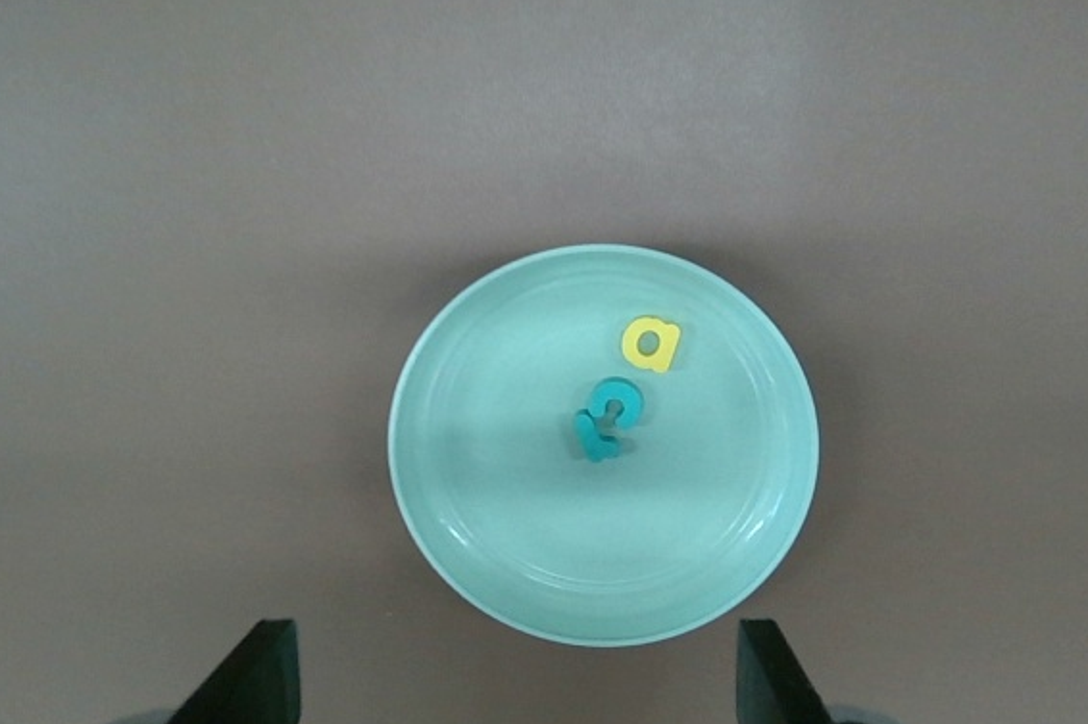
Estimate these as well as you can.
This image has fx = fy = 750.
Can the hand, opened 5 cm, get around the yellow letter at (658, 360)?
yes

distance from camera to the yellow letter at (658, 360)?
34.8 cm

